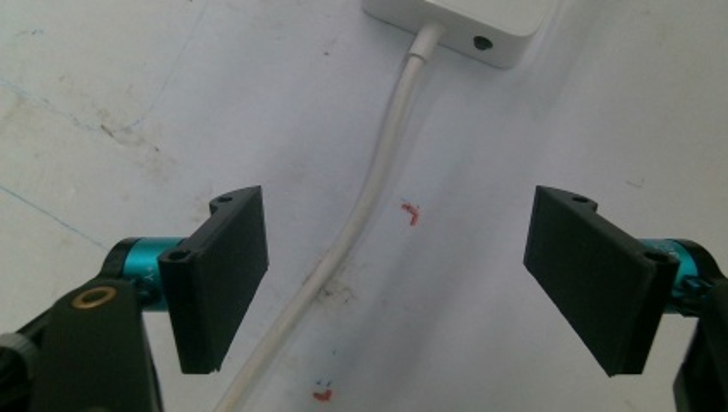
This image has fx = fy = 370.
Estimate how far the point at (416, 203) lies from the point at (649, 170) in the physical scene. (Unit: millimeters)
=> Looks like 106mm.
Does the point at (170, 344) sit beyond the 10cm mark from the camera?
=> yes
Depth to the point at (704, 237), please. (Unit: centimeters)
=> 16.2cm.
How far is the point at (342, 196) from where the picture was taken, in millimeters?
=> That's 184mm.
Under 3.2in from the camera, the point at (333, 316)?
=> no
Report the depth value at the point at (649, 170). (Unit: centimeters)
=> About 16.7cm.
